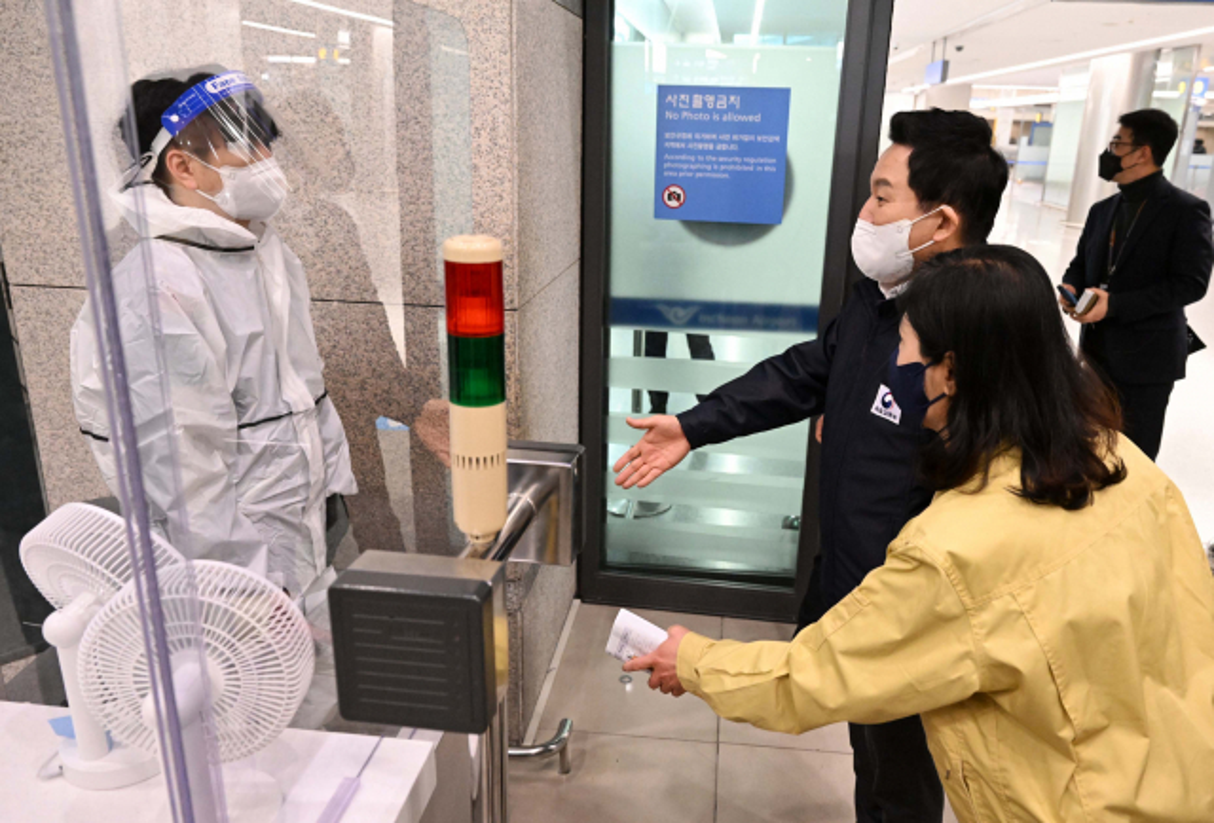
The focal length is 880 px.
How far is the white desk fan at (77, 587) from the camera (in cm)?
73.6
